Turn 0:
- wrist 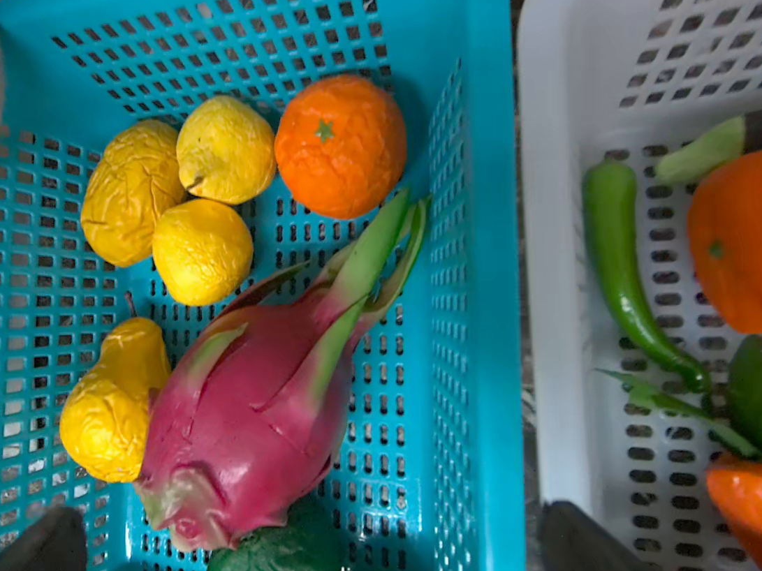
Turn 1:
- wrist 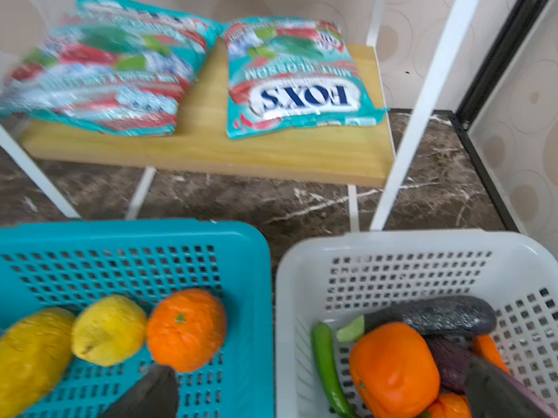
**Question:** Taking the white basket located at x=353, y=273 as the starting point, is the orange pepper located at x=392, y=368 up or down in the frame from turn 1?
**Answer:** Down

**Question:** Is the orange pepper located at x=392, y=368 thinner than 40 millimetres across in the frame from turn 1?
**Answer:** No

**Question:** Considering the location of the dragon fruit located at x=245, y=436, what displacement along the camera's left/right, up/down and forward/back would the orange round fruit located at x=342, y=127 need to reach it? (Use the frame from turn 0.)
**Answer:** Left 42 millimetres; down 125 millimetres; back 29 millimetres

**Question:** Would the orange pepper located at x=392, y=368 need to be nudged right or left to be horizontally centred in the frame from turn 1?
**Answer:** Left

